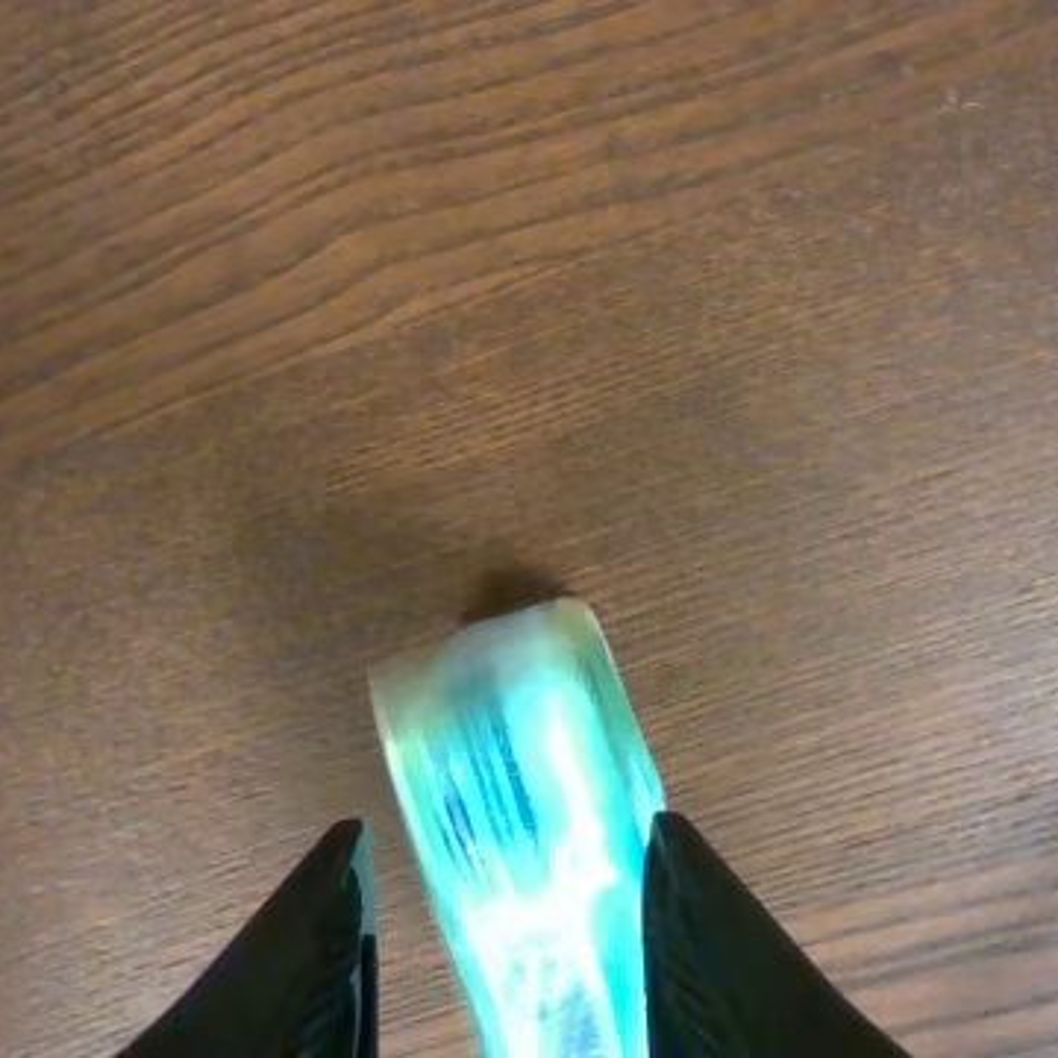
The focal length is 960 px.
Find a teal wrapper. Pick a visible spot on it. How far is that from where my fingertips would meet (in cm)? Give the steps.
Where the fingertips would meet: at (508, 869), depth ~ 9.5 cm
Teal wrapper: at (524, 774), depth ~ 12.5 cm
Forward = object depth - fingertip depth = 12.5 - 9.5 = 3.0 cm
Right of the fingertips ~ 0.2 cm
Down from the fingertips ~ -0.2 cm
Straight-line distance = sqrt(forward**2 + right**2 + down**2) = sqrt(3.0**2 + 0.2**2 + (-0.2)**2) = 3.0 cm
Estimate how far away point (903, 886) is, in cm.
17.7
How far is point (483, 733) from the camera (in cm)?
12.6
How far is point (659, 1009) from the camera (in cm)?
8.4
